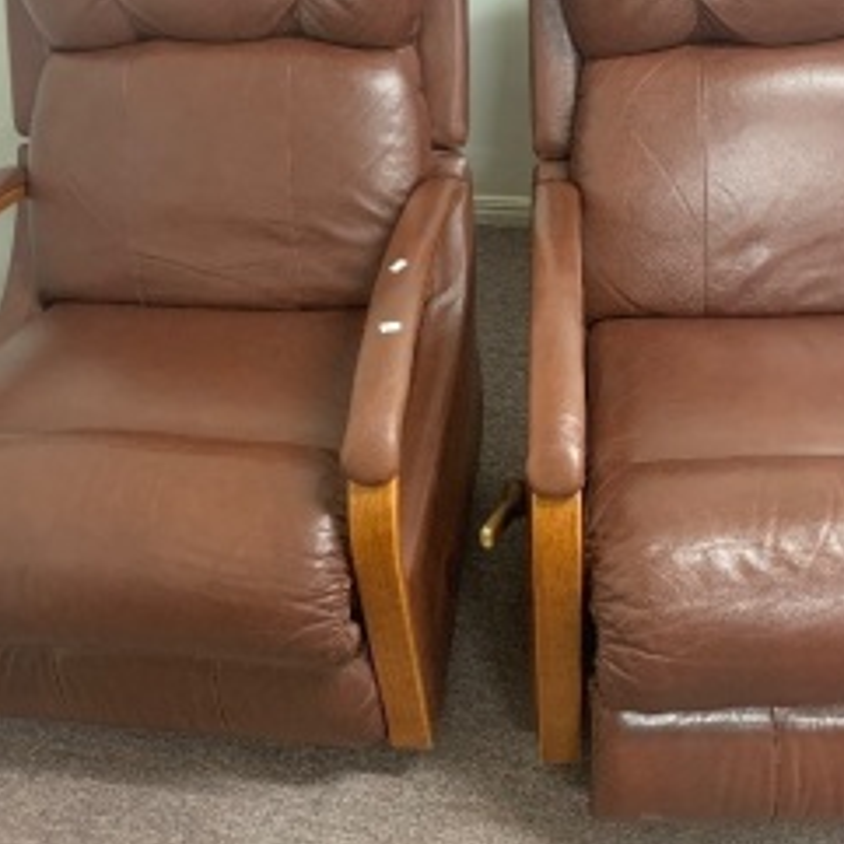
> In the real world, how long is the curved wooden armrest near (555, 467)? Tell me briefly.
Probably 0.58 m.
> Tell me how far into the scene the curved wooden armrest near (555, 467) sits, measured from the camera. Answer in a sentence.
Its depth is about 1.50 m.
